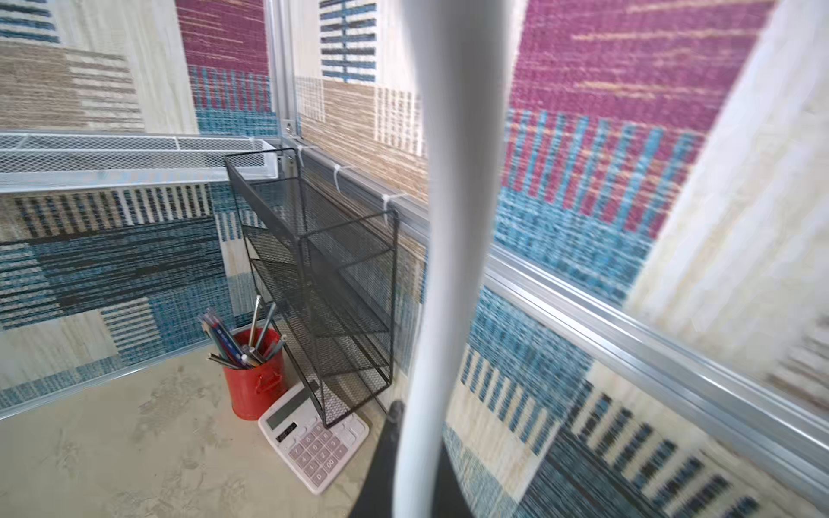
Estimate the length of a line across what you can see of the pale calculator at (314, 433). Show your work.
True span ~ 14.9 cm
Endpoints: (279, 398), (345, 464)
Span in the image = sqrt((345 - 279)**2 + (464 - 398)**2) = 93 px
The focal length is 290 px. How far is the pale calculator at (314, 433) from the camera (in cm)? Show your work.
Distance = focal length * true span / span in the image = 290 * 14.9 / 93 = 46.5 cm
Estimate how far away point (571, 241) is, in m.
0.236
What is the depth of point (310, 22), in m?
0.469
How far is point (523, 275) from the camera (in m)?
0.245
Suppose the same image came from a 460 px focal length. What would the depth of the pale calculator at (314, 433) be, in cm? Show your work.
Distance = focal length * true span / span in the image = 460 * 14.9 / 93 = 73.7 cm
